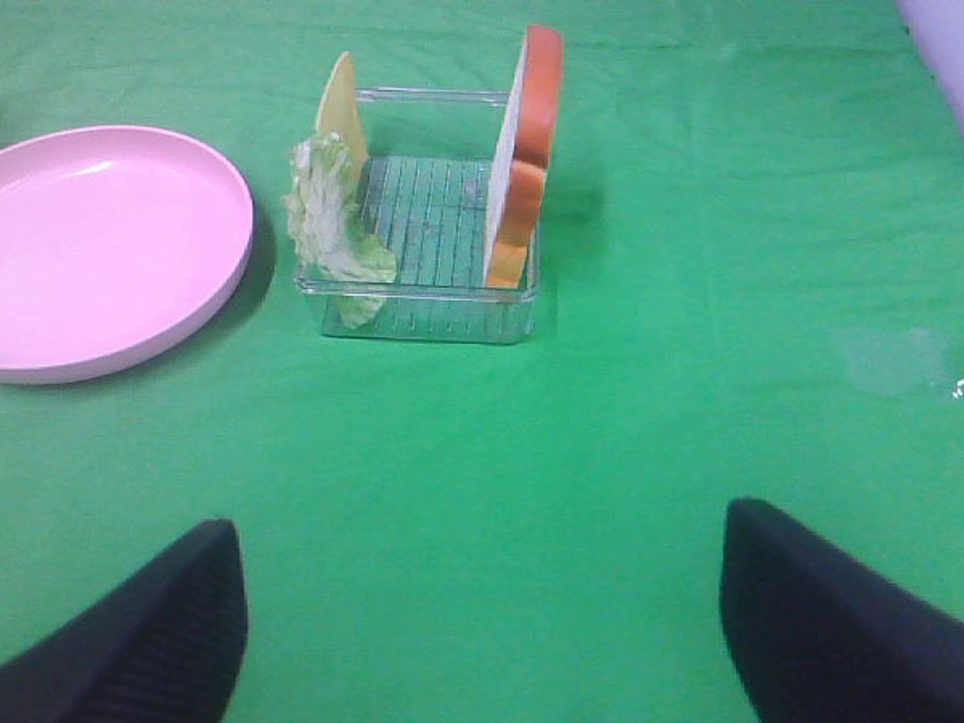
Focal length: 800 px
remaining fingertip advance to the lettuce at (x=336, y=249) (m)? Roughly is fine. 0.37 m
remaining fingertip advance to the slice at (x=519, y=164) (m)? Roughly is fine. 0.32 m
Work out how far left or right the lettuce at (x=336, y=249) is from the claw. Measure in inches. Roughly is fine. 3 in to the left
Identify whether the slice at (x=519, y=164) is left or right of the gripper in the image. right
